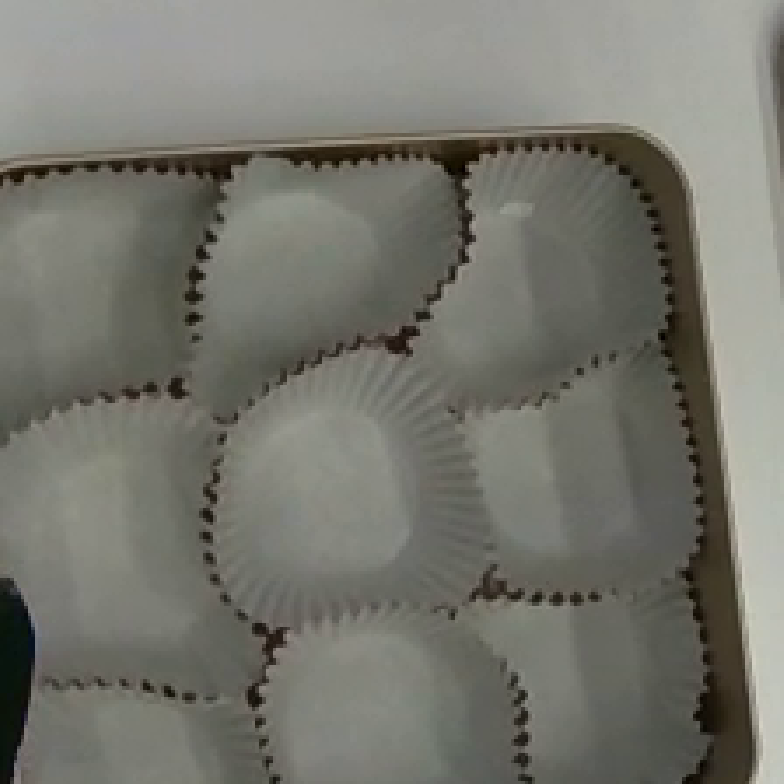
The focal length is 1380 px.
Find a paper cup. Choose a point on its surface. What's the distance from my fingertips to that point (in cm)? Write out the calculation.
Where the fingertips would meet: at (448, 617), depth ≈ 14.9 cm
Paper cup: at (92, 491), depth ≈ 33.9 cm
Ahead = object depth - fingertip depth = 33.9 - 14.9 = 19.0 cm
Right of the fingertips ≈ -9.2 cm
Down from the fingertips ≈ -0.8 cm
Total distance = sqrt(ahead^2 + right^2 + down^2) = sqrt(19.0^2 + (-9.2)^2 + (-0.8)^2) = 21.1 cm
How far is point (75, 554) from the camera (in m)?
0.34
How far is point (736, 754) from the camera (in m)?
0.37
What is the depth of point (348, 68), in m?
0.38
